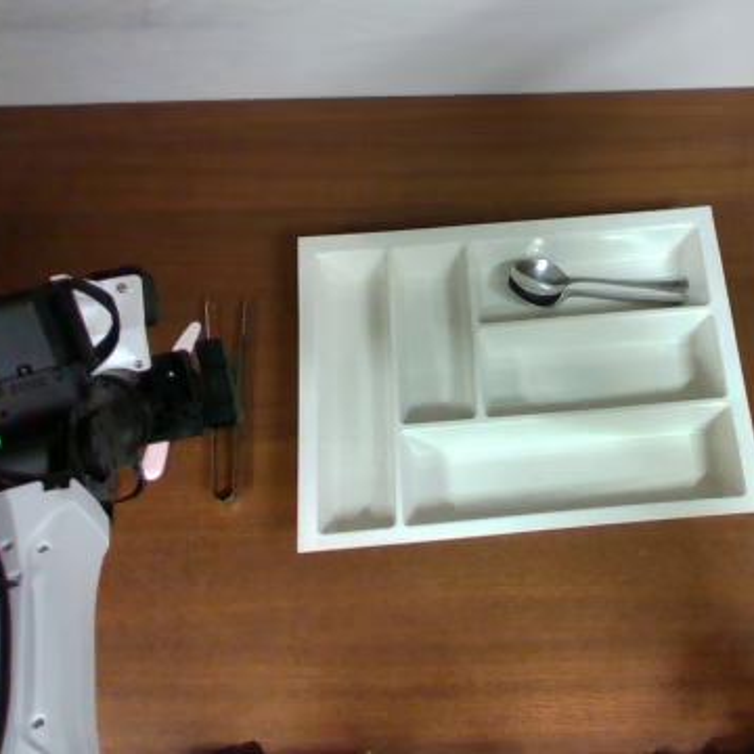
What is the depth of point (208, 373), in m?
0.717
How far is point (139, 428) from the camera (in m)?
0.656
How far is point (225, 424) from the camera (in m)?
0.725
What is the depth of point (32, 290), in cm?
57.3
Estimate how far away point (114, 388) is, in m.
0.649
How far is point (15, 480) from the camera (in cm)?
50.9
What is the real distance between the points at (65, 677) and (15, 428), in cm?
15.6
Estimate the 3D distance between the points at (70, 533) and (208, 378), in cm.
23.6
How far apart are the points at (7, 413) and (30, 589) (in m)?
0.150
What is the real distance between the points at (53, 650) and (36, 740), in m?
0.044
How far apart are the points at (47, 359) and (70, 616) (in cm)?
17.3
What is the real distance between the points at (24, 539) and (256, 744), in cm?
30.2
